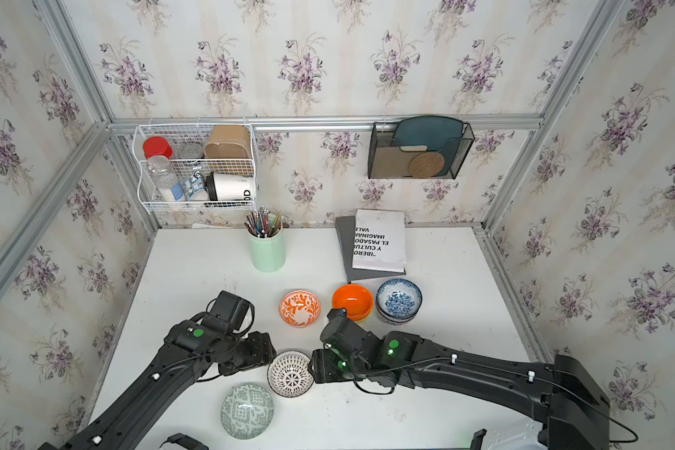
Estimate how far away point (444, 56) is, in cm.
87.1
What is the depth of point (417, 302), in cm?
94.2
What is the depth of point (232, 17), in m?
0.798
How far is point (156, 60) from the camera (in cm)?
86.1
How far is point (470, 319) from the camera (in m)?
0.981
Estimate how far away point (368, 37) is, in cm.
83.6
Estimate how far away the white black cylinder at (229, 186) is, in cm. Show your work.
Endpoints: (205, 186), (253, 186)
True span ~ 12.4 cm
Span in pixels = 253 - 205 = 48 px
Focal length ~ 350 px
Depth = focal length * true span / span in pixels = 350 * 12.4 / 48 = 90.4 cm
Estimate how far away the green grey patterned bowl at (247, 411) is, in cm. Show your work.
Endpoints: (221, 411), (273, 411)
True span ~ 11.8 cm
Span in pixels = 273 - 221 = 52 px
Depth = focal length * true span / span in pixels = 350 * 11.8 / 52 = 79.4 cm
